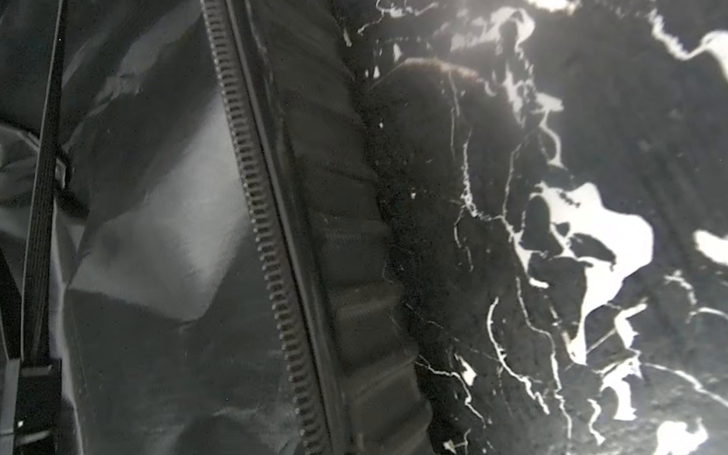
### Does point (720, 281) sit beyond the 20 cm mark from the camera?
Nope.

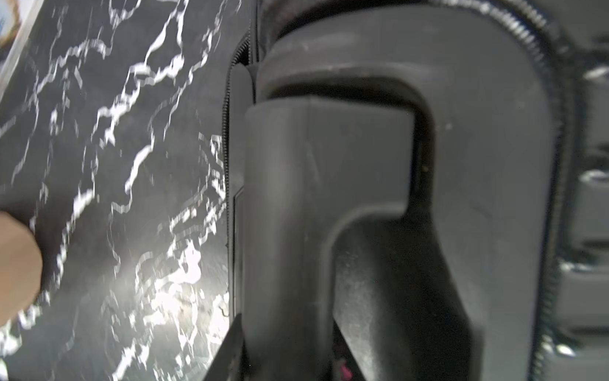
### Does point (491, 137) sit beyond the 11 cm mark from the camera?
Nope.

